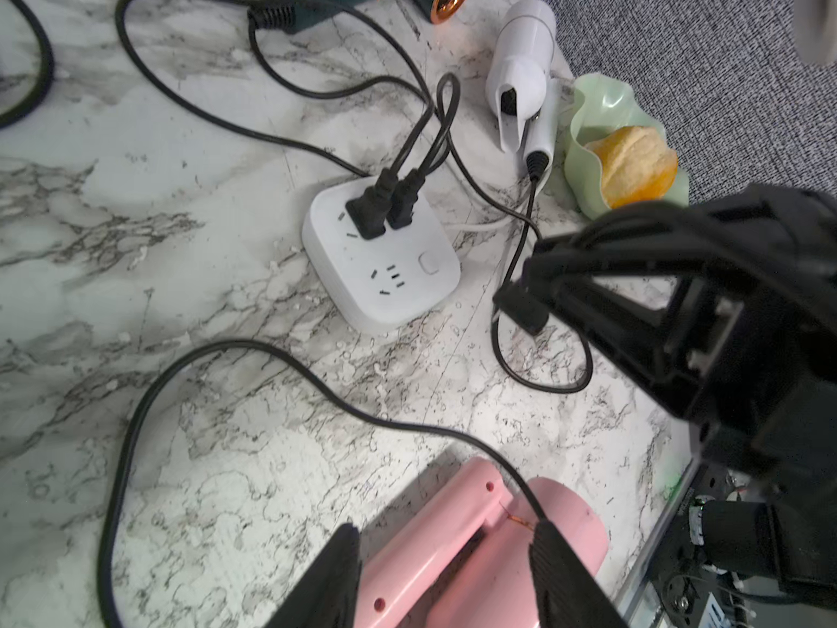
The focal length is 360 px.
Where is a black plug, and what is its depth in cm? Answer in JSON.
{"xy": [405, 195], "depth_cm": 24.0}
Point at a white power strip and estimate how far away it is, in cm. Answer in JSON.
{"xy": [387, 277], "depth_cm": 24.5}
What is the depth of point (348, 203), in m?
0.240
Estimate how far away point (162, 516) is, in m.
0.176
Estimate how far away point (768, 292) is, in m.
0.101
